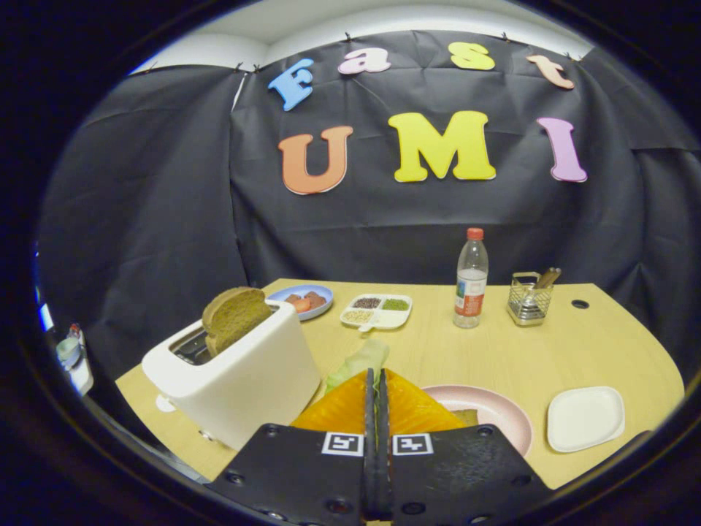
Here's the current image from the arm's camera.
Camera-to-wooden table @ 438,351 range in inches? 15.2
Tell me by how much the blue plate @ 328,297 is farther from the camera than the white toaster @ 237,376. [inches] 18.4
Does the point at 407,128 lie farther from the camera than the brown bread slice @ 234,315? Yes.
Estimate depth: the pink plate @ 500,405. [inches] 7.8
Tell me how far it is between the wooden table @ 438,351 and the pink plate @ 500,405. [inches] 7.5
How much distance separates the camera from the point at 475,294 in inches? 16.1
